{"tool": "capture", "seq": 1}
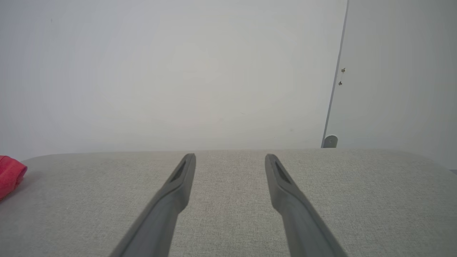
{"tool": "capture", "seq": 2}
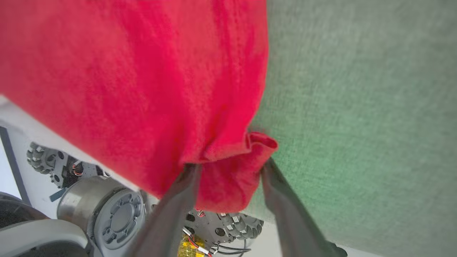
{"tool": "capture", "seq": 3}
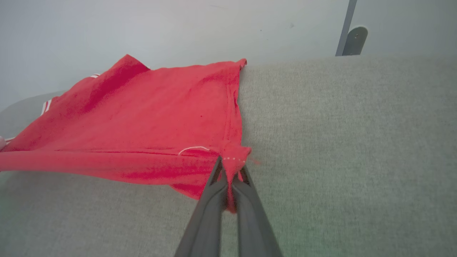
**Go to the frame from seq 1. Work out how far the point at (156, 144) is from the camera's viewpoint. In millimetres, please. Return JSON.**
{"answer_mm": 647}

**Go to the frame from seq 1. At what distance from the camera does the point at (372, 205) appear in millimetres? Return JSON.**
{"answer_mm": 240}

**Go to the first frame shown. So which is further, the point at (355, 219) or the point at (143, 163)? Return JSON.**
{"answer": "point at (143, 163)"}

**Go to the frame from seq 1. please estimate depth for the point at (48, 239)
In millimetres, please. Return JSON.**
{"answer_mm": 233}

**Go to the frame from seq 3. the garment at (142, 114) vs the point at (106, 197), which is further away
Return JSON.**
{"answer": "garment at (142, 114)"}

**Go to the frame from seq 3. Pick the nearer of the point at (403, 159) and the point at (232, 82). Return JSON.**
{"answer": "point at (403, 159)"}

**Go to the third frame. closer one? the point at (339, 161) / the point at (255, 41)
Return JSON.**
{"answer": "point at (339, 161)"}

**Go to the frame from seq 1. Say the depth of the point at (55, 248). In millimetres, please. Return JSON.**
{"answer_mm": 222}

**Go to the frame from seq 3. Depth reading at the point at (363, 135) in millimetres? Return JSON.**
{"answer_mm": 170}

